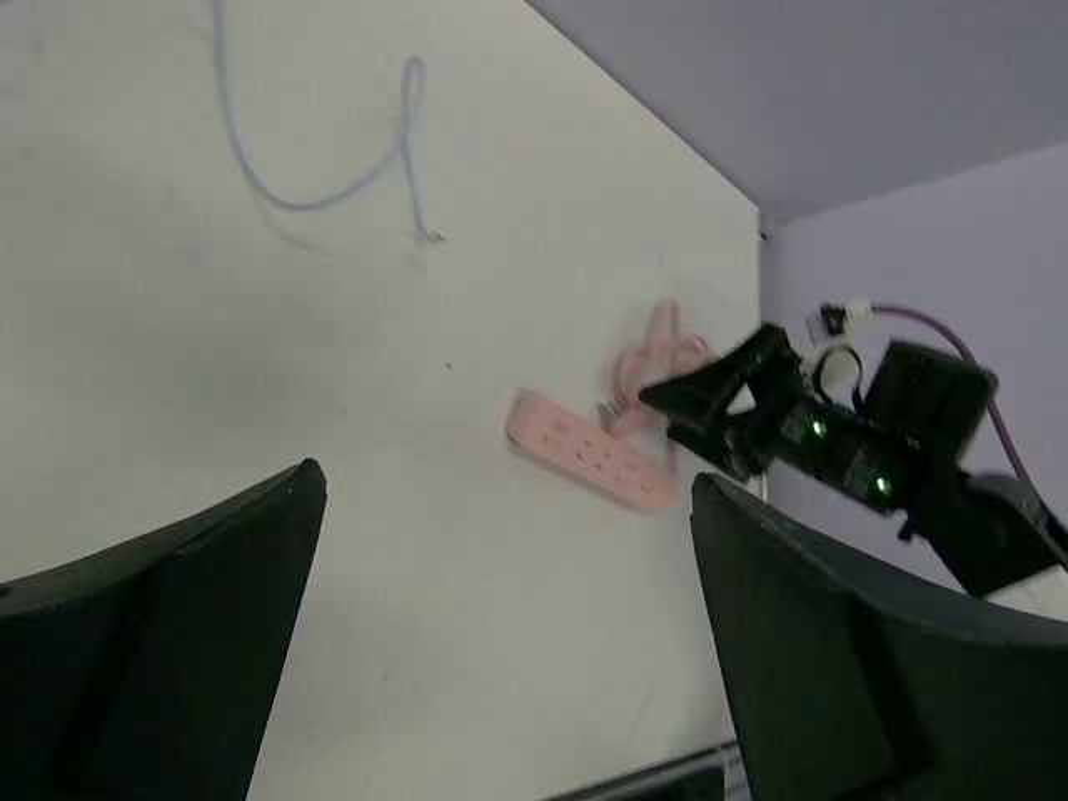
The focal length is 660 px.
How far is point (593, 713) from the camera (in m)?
0.584
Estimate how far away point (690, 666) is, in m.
0.701
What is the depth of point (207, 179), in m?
0.383
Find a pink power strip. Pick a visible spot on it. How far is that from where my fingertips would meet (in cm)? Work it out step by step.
Where the fingertips would meet: pixel (505, 482), depth ≈ 14.9 cm
Pink power strip: pixel (543, 426), depth ≈ 56.8 cm
Forward = object depth - fingertip depth = 56.8 - 14.9 = 41.9 cm
Right of the fingertips ≈ 1.6 cm
Down from the fingertips ≈ 0.1 cm
Distance = √(forward² + right² + down²) = √(41.9² + 1.6² + 0.1²) = 41.9 cm
